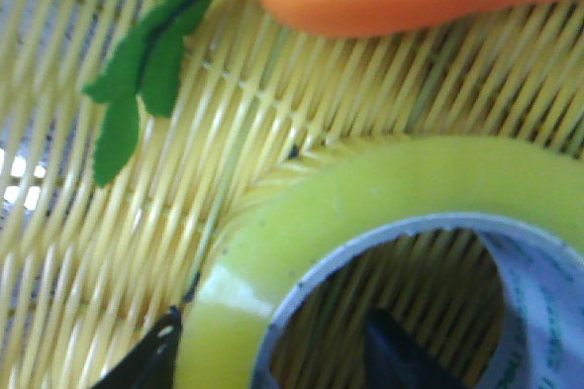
Query: Please report the left/right offset of the tape at column 337, row 205 from the gripper. [cm] Tell me briefly.
Result: Something like 1.1 centimetres right.
Query: Is the orange carrot at column 328, row 12 on the gripper's right or left side? Tell me briefly.
Result: Going by the photo, right.
Query: How far is the yellow basket at column 67, row 265 displaced sideways from the gripper fingers? [cm] Tell me briefly.
Result: For the yellow basket at column 67, row 265: 5.8 centimetres left.
Query: The yellow basket at column 67, row 265: how far in front of the fingers, along the direction the hand points? [cm] Tell me briefly.
Result: Still 2.8 centimetres.
Query: Measured only along the gripper's pointing direction, how far away from the fingertips is the orange carrot at column 328, row 12? [cm] Tell me briefly.
Result: Approx. 1.6 centimetres.
Query: How big a vertical shift, in the tool frame, aims the gripper at the yellow basket at column 67, row 265? [cm] Tell me briefly.
Result: Moving 0.9 centimetres up aligns it.
